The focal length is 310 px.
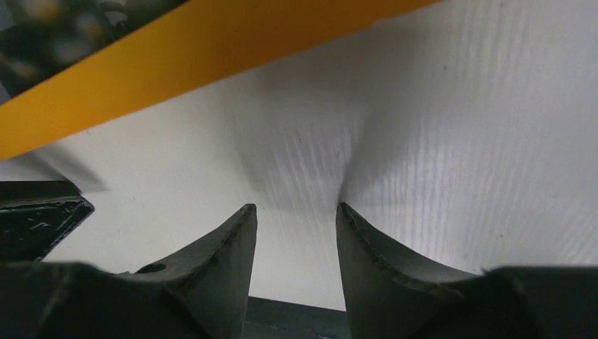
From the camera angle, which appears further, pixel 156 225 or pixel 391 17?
pixel 156 225

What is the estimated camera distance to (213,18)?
9.6cm

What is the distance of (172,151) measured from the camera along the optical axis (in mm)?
155

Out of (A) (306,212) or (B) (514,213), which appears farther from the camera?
(A) (306,212)

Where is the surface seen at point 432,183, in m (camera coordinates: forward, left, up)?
(0.127, -0.057, -0.006)

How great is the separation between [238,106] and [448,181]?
0.093 metres

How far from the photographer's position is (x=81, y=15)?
0.112 metres

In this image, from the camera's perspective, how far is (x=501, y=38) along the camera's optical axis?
86 millimetres

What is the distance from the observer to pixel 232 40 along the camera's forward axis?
0.099 metres

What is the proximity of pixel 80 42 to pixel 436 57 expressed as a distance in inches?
5.28

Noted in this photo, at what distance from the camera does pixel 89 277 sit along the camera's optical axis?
0.035 metres

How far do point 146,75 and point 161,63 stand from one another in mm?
10

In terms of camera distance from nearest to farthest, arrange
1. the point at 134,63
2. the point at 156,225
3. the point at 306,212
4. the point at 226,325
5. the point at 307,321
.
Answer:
the point at 226,325
the point at 134,63
the point at 306,212
the point at 156,225
the point at 307,321

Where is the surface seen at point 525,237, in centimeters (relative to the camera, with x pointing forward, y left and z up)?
(13.6, -10.4, -3.2)

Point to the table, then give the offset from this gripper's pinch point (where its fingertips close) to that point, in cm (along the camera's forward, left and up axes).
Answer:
[459,141], offset (-3.8, -6.1, 2.8)

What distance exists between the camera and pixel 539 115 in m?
0.098

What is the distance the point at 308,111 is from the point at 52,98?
117 mm

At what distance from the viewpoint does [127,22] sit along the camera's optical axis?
0.110m
